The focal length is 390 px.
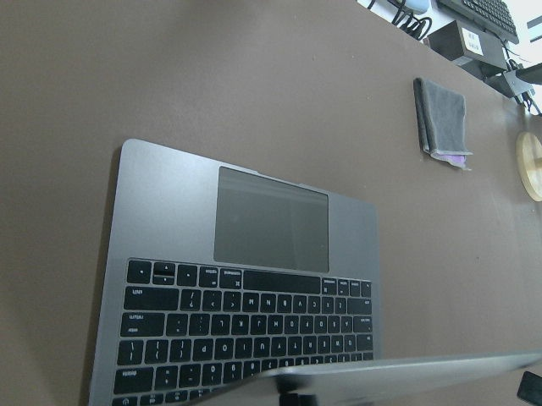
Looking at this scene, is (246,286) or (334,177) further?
(334,177)

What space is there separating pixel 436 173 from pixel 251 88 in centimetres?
34.1

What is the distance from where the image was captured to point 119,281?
284mm

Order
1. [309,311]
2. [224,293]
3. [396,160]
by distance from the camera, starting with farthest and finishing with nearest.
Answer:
[396,160] → [309,311] → [224,293]

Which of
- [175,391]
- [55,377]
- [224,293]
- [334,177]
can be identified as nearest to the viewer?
[55,377]

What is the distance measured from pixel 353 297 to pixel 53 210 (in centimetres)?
30.2

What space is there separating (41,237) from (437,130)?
54.1cm

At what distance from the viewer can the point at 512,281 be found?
69.4 cm

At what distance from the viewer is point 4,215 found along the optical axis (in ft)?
0.835

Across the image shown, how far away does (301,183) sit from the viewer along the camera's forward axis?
1.341 ft

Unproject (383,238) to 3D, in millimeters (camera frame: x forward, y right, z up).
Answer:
(490, 139, -42)

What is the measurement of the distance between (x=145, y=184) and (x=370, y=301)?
278 millimetres

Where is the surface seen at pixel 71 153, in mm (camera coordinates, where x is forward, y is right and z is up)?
(286, -145, 38)

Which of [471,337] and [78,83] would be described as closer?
[78,83]

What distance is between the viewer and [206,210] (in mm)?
336

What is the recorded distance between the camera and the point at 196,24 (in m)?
0.374

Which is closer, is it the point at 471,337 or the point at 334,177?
the point at 334,177

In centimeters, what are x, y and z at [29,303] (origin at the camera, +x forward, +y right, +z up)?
(25.4, -15.7, -6.4)

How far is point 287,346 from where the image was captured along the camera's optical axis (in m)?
0.362

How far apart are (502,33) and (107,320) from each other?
4.040 ft

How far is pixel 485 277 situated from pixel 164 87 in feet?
1.870

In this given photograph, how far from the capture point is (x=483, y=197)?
680 mm

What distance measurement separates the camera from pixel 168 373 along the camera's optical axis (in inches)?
11.51
